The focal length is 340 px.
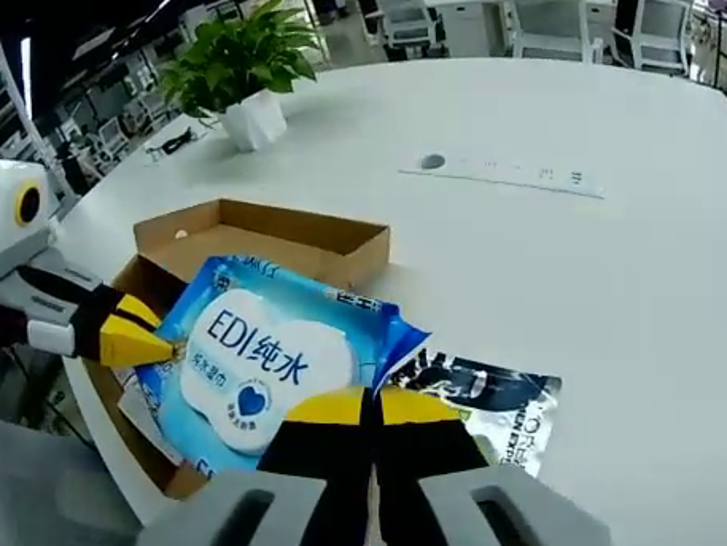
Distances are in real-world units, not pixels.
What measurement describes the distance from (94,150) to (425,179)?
593.2cm

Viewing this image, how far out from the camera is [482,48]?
7.737 ft

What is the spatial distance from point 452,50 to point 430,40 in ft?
0.742

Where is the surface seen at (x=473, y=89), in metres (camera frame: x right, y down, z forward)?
(0.239, -0.394, 0.623)

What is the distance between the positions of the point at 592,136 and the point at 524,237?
27.0 centimetres

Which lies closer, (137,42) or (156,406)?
(156,406)

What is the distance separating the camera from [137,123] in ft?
14.022

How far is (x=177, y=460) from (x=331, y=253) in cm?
26.7

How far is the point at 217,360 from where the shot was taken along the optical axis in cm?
16.1

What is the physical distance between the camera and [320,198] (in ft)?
1.629

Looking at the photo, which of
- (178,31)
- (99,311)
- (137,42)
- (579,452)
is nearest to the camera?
(99,311)

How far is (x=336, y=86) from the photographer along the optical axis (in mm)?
890

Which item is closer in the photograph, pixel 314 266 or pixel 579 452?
pixel 579 452

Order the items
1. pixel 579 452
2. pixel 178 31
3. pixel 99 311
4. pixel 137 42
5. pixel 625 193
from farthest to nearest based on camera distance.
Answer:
1. pixel 178 31
2. pixel 137 42
3. pixel 625 193
4. pixel 579 452
5. pixel 99 311

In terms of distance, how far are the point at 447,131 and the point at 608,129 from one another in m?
0.288

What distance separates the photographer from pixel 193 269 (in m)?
0.330

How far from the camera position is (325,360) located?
5.66 inches

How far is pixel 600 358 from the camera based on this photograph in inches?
8.86

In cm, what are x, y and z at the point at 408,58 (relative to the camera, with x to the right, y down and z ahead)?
(47.3, -229.6, 305.6)

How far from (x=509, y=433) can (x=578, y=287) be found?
15.5 centimetres

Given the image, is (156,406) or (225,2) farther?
(225,2)

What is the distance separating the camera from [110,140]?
3851mm

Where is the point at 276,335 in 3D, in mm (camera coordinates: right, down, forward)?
(-43, 31, 160)
